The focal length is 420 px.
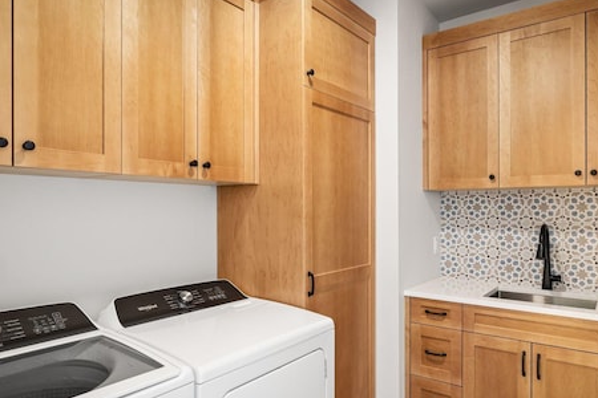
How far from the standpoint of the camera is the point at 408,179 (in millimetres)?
2433

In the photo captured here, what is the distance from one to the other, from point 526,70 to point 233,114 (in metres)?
1.62

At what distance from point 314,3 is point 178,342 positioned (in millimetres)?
1581

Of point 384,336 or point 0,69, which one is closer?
point 0,69

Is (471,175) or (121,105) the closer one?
(121,105)

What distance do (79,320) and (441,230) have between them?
2.25 m

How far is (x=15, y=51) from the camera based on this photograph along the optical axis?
4.26ft

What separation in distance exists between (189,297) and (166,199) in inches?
19.2

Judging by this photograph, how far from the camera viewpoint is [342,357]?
6.88 ft

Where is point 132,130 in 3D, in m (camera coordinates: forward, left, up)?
(1.57, 0.60, 0.24)

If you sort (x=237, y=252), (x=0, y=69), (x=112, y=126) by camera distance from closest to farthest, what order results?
(x=0, y=69) < (x=112, y=126) < (x=237, y=252)

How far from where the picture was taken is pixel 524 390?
77.9 inches

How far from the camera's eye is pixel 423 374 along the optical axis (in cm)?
229

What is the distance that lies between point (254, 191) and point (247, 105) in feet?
1.33

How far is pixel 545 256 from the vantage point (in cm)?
237

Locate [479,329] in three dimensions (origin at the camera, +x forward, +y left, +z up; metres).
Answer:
(2.13, -0.95, -0.69)

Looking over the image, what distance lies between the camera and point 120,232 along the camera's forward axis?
1.83 meters

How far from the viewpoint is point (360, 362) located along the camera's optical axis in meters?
2.23

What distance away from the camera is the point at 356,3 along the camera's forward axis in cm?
257

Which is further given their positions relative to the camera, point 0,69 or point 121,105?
point 121,105

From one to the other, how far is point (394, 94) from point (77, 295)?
6.02ft

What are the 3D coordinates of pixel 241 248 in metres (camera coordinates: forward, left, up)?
(2.11, 0.29, -0.25)

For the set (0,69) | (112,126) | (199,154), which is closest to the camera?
(0,69)
